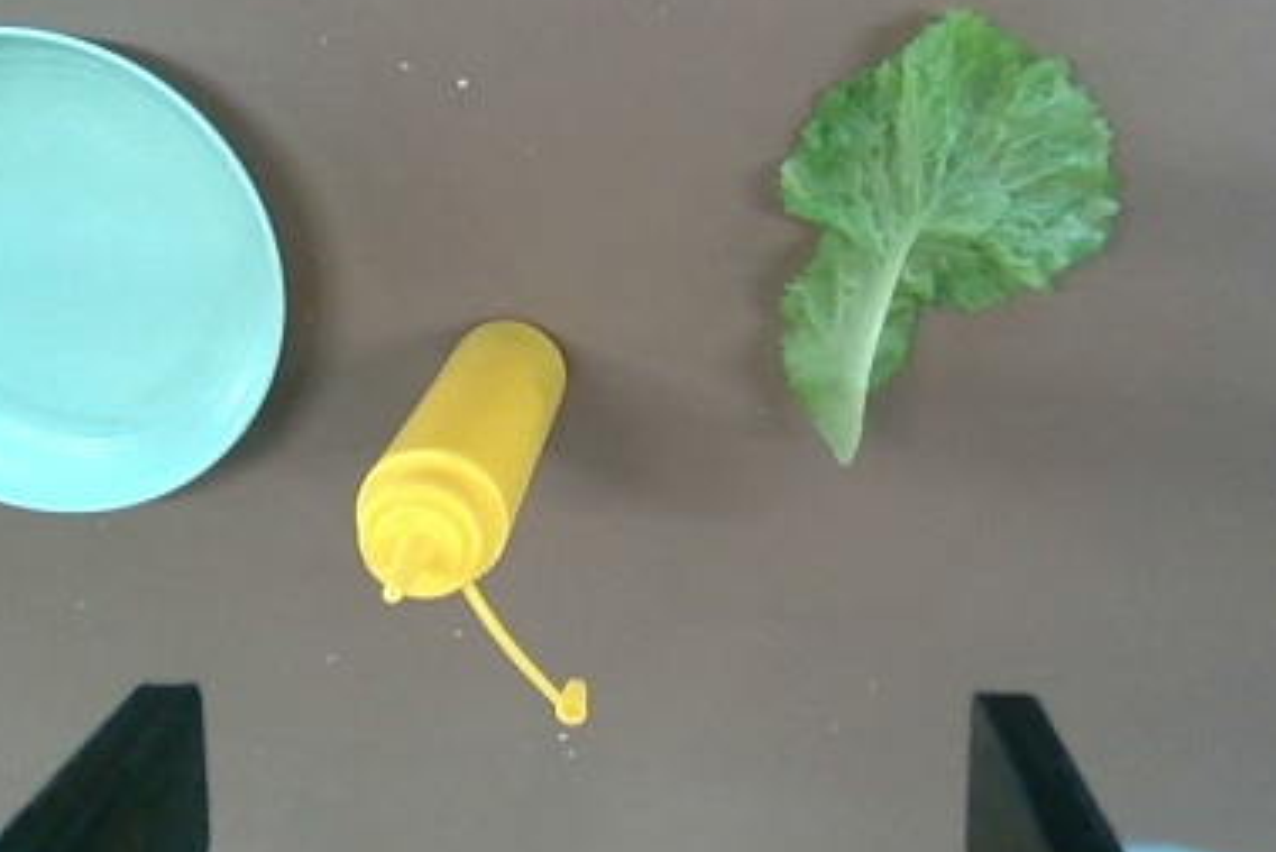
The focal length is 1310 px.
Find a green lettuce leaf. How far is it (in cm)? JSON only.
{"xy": [951, 173], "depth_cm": 48.4}
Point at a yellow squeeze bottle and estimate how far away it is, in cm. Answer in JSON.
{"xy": [442, 496], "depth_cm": 39.0}
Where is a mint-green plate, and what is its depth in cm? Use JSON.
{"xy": [28, 244], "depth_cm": 52.3}
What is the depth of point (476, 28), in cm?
49.5
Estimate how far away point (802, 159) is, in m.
0.498
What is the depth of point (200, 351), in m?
0.531
